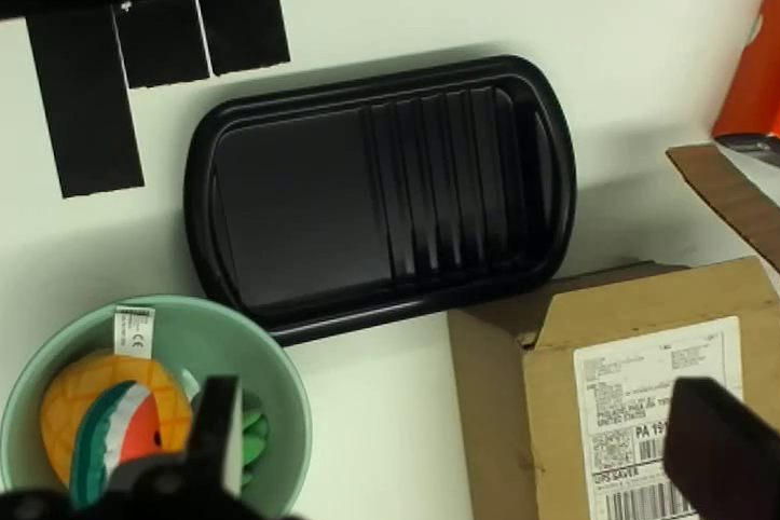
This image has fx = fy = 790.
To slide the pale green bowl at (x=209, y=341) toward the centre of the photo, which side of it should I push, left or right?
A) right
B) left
B
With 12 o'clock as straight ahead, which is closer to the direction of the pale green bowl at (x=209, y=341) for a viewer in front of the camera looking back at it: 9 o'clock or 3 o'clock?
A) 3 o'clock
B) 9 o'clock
A
